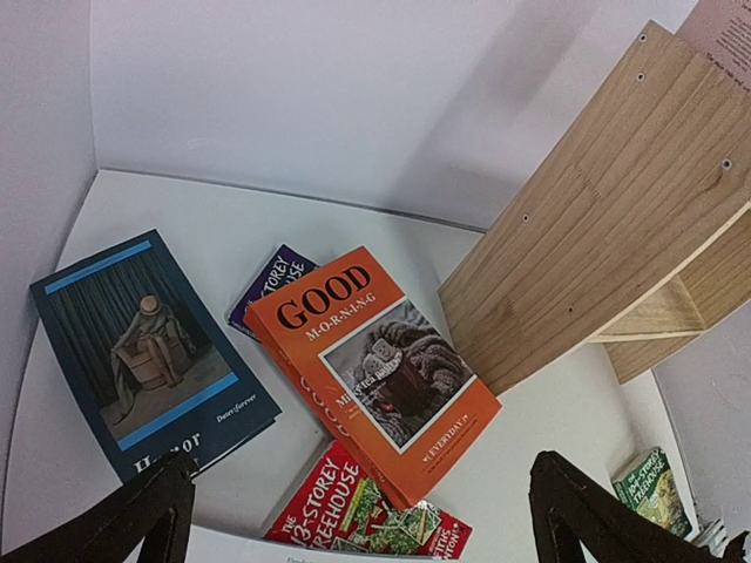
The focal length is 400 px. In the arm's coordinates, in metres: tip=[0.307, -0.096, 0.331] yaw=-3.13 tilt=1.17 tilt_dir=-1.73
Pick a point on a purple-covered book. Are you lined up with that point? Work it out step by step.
Purple-covered book: at (288, 266)
Spot straight below the gripper: (238, 526)
Error right in the picture ≈ 0.014 m
Error up in the picture ≈ 0.320 m
Picture right, in the arm's axes = (cos(yaw), sin(yaw)) = (cos(-3.13), sin(-3.13)) = (-1.000, -0.012)
Picture up, in the arm's axes = (-sin(yaw), cos(yaw)) = (0.012, -1.000)
Move = error right * picture right + error up * picture up = 0.014 * (-1.000, -0.012) + 0.320 * (0.012, -1.000) = (-0.010, -0.320) m
Goal = tip + move = (0.307, -0.096) + (-0.010, -0.320) = (0.297, -0.416) m
Distance to move = sqrt((-0.010)^2 + (-0.320)^2) = 0.320 m
Lined up (within 0.02 m)? 0.320 >= 0.02, so no
